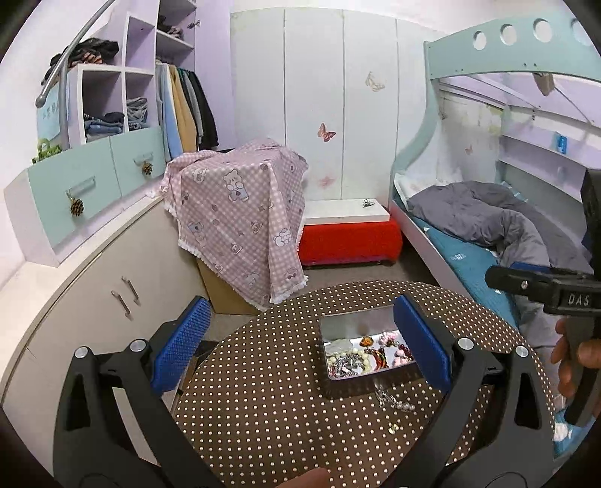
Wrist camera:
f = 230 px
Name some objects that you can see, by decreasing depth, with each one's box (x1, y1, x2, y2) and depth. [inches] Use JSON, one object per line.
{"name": "white board", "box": [304, 199, 390, 226], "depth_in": 58.6}
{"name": "white pillow", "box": [394, 169, 463, 208], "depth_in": 57.7}
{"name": "red storage box", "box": [299, 219, 402, 266], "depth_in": 57.1}
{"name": "white board", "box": [284, 8, 344, 200], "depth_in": 49.9}
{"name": "white board", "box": [342, 11, 399, 205], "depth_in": 47.1}
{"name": "cardboard box", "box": [197, 259, 260, 315], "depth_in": 46.1}
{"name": "white board", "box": [231, 8, 286, 145], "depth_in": 44.2}
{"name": "pink checkered cloth", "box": [160, 139, 308, 310], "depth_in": 36.1}
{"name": "brown pine cone", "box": [142, 162, 153, 176], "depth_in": 31.0}
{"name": "metal tray", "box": [318, 305, 423, 399], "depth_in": 11.5}
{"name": "beaded bracelet", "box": [328, 348, 371, 378], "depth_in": 10.7}
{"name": "silver bracelet", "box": [375, 389, 415, 412], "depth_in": 8.8}

